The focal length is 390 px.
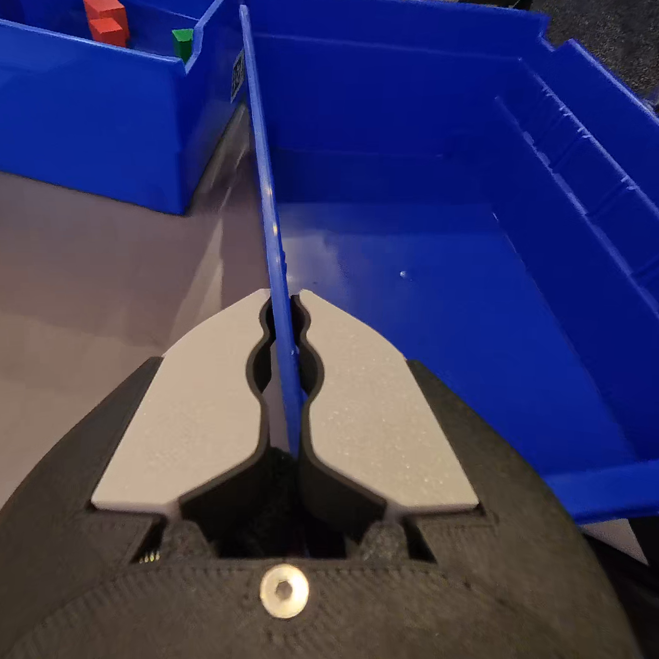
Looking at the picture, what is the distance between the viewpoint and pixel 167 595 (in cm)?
4.7

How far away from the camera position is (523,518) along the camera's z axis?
65 millimetres

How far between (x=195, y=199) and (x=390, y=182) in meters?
0.150

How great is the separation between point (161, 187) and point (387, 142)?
185 mm

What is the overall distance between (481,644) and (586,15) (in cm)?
34.6

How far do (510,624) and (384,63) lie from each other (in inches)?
12.23

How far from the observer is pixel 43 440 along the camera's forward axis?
166mm

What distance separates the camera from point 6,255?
20.6 centimetres

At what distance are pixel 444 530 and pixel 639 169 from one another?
24.2 cm

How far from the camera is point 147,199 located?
23.6 cm

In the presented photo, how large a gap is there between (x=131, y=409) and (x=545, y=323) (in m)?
0.258

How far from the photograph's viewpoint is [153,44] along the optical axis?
0.337 m

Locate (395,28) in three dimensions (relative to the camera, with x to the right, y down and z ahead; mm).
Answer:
(40, -195, 256)

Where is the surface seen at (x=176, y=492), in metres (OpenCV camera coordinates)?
(-0.026, 0.027, 0.062)

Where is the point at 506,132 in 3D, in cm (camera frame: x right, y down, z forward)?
(12.5, -14.4, 29.9)

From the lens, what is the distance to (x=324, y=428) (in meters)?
0.077

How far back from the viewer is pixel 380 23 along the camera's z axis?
251 mm

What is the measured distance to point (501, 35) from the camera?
271mm
